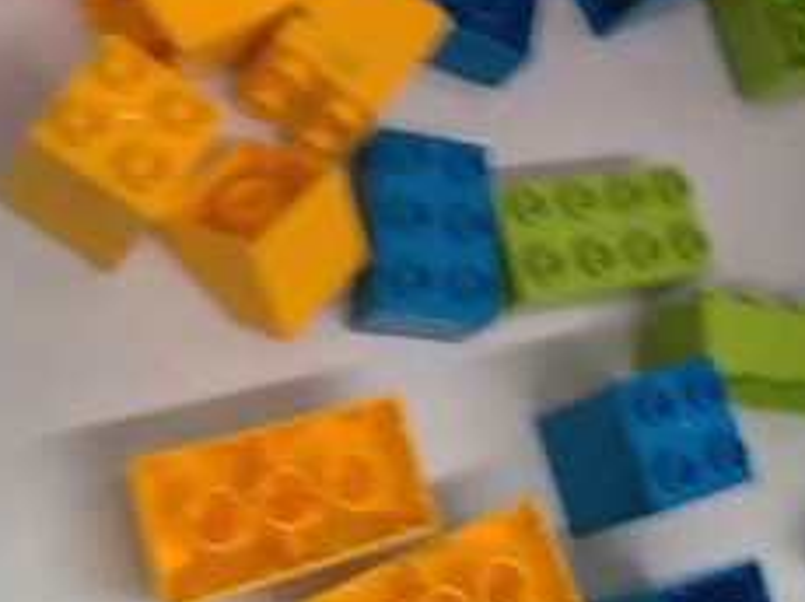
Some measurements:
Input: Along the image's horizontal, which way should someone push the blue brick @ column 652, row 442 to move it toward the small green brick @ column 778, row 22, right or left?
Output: Right
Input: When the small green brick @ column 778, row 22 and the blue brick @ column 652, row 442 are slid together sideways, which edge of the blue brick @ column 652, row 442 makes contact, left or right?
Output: Right
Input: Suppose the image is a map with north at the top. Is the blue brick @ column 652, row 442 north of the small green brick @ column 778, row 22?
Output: No
